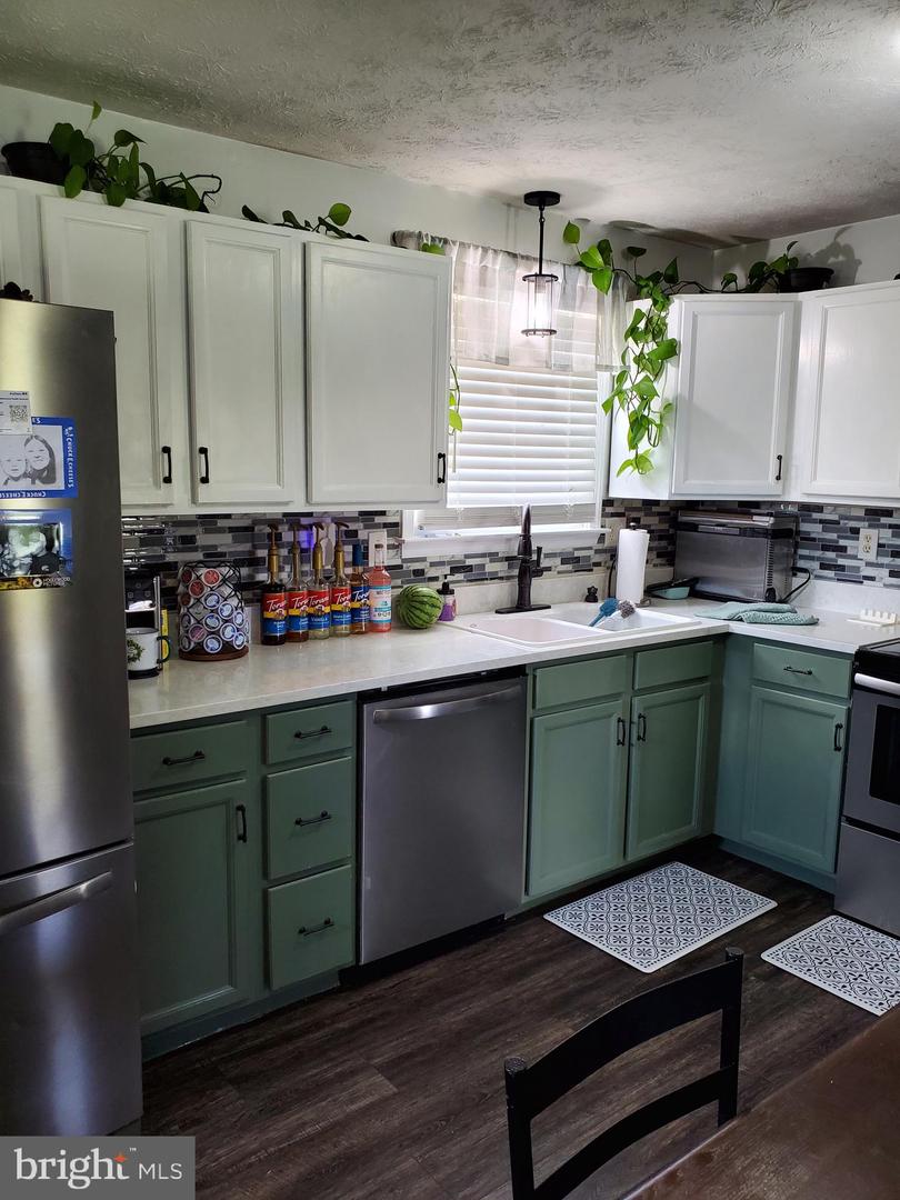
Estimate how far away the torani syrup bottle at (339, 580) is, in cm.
296.7
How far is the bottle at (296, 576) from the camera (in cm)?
287.6
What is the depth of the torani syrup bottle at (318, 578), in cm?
289.4
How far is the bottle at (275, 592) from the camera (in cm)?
279.6
